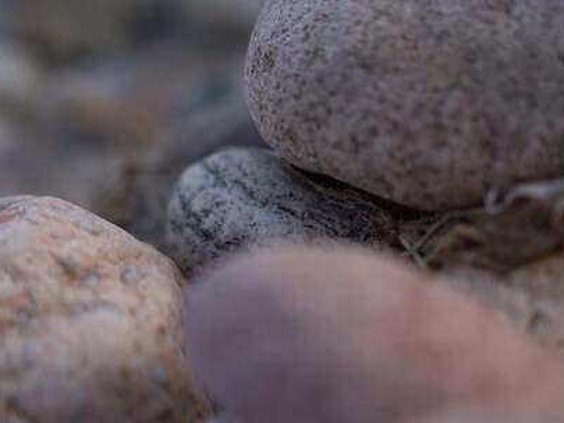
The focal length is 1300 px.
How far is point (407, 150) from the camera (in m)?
0.277
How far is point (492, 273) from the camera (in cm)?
27.0
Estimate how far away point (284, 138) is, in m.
0.299
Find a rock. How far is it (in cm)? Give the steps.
Location: (262, 208)
Edges: (170, 208), (390, 219)
Size in the image = √((390 - 170)² + (219 - 208)²) = 220 px
Physical size ≈ 5.5 cm
Depth = focal length × physical size / size in the image = 1300 × 5.5 / 220 = 32.5 cm
